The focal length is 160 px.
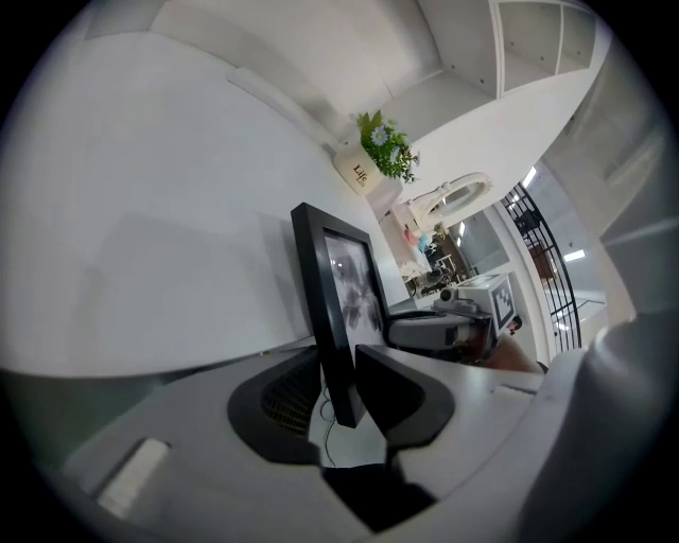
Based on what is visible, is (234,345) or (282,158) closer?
(234,345)

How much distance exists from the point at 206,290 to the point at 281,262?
0.056 m

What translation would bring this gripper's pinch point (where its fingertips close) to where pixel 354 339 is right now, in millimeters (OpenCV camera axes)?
(5, 3, 13)

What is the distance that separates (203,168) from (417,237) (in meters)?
1.281

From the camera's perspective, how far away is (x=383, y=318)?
16.9cm

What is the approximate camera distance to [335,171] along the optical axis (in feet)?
1.070

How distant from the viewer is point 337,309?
0.117 meters

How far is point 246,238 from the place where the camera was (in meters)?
0.098

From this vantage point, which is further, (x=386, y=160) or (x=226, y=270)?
(x=386, y=160)

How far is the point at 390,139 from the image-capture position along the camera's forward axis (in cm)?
26.2

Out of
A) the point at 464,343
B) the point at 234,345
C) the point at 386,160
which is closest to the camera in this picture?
the point at 234,345

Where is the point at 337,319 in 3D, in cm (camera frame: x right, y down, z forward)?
(-0.1, 3.6, 11.4)

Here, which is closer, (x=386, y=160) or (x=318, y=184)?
(x=318, y=184)

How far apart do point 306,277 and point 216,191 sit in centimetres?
9.0

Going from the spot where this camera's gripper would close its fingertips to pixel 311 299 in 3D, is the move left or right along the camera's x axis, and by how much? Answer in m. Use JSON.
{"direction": "left", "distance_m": 0.028}

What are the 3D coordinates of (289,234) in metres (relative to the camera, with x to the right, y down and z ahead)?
(-0.043, -0.031, 0.132)

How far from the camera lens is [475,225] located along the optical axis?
12.956 ft

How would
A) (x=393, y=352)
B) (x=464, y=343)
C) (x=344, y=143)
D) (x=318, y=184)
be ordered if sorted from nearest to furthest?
(x=393, y=352)
(x=464, y=343)
(x=318, y=184)
(x=344, y=143)

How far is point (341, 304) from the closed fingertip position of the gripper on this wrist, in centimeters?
3.0

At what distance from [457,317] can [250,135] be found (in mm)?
323

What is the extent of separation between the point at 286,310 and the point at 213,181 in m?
0.107

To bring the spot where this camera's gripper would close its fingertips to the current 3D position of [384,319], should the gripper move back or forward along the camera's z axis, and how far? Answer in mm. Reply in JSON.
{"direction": "forward", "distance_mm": 59}

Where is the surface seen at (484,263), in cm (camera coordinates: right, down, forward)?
(467.0, -23.0, 411.1)

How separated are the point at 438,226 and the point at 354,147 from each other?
1749 millimetres

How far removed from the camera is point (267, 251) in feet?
0.354

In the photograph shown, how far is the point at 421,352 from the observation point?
15.8 centimetres

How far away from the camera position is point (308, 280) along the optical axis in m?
0.114
